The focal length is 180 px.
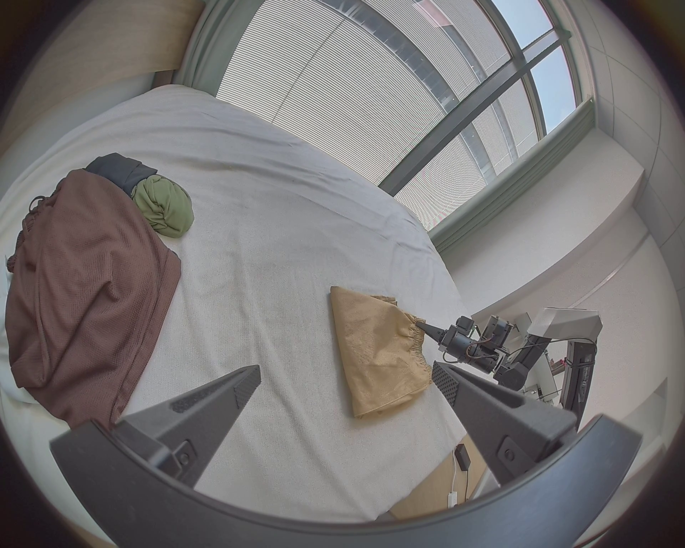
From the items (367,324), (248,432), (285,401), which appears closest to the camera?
(248,432)

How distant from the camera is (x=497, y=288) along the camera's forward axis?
60.38 inches

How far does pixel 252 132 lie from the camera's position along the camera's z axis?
23.05 inches

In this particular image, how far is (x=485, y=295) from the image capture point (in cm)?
162.0

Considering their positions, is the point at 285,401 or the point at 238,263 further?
the point at 238,263

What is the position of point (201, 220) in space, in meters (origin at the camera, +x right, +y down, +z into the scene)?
(-0.261, -0.100, 0.284)

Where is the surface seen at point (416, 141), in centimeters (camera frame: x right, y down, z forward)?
(56.0, -100.5, 114.9)

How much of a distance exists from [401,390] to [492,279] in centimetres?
192.6

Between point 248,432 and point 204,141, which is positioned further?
point 204,141

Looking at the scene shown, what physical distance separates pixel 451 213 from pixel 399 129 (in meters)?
0.979

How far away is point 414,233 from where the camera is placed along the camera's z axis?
1.110 m

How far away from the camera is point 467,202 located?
149.4 centimetres

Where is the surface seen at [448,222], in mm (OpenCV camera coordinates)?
(1040, -514, 1626)

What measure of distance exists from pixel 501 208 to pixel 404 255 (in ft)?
5.341

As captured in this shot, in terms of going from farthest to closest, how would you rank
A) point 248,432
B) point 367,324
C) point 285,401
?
point 367,324 → point 285,401 → point 248,432

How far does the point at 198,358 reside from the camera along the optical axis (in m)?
0.185

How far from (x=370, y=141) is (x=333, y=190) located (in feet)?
2.507

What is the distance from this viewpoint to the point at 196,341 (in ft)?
0.638

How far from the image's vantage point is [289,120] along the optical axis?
0.898 metres

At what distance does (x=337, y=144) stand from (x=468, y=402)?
139.6cm

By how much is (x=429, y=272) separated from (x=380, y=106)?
3.558 ft

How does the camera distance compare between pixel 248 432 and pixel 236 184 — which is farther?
pixel 236 184

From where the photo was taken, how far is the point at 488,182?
1.353 metres
